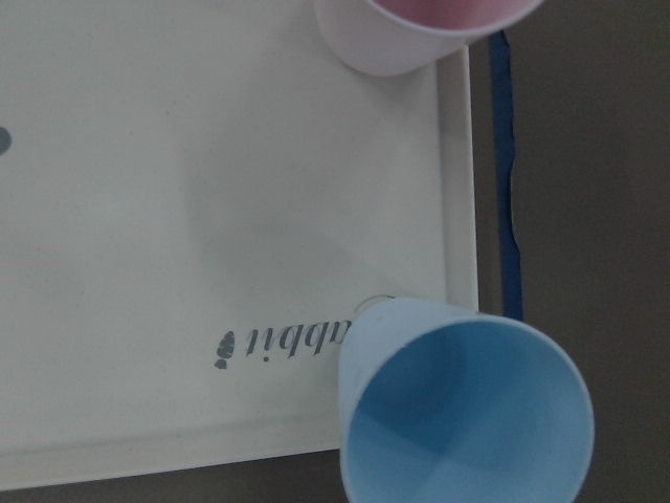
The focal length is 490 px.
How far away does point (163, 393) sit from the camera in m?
0.213

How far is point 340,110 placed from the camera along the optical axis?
211 mm

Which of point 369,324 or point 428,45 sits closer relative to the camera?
point 428,45

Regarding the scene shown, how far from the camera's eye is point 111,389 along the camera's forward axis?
210 millimetres

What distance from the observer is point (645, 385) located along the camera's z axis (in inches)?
9.61

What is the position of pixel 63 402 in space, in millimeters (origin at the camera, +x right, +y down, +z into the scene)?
(-117, 64, 209)

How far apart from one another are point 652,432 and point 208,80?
0.898 ft

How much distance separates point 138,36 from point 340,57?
0.083 metres

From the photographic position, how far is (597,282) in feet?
0.773

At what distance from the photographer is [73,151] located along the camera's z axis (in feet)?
0.655

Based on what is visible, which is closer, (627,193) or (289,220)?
(289,220)

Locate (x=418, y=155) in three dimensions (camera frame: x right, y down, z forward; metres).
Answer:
(0.037, -0.044, 0.217)

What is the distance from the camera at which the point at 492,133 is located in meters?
0.222

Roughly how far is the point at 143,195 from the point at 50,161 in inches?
1.53

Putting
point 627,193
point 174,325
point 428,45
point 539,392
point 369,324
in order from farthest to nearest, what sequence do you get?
point 627,193 > point 174,325 > point 369,324 > point 539,392 > point 428,45

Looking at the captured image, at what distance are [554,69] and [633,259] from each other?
99mm

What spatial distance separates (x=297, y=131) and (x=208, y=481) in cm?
16.1

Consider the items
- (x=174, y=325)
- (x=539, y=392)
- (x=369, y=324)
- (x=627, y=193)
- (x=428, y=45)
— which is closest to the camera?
(x=428, y=45)

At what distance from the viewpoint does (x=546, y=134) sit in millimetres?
226

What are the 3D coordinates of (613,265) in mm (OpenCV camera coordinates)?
(135, 5, 236)

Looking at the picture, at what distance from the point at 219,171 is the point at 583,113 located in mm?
169

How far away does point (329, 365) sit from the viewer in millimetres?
221
